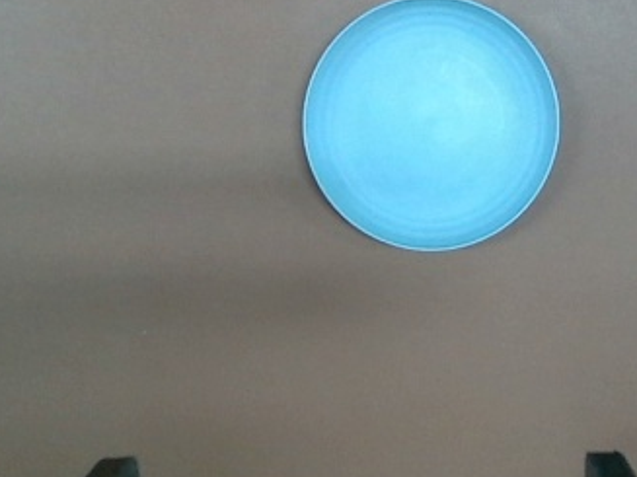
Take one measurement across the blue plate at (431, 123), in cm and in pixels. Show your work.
True size ≈ 20.4 cm
Edge pixels: (302, 122), (560, 122)
Apparent size = 560 − 302 = 258 px
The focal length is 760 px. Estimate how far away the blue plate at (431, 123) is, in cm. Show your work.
Distance = focal length × true size / apparent size = 760 × 20.4 / 258 = 60.1 cm
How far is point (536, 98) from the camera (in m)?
0.599
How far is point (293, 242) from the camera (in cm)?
62.4
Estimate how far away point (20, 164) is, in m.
0.618
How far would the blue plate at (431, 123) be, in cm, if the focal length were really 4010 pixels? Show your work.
Distance = focal length × true size / apparent size = 4010 × 20.4 / 258 = 317.1 cm
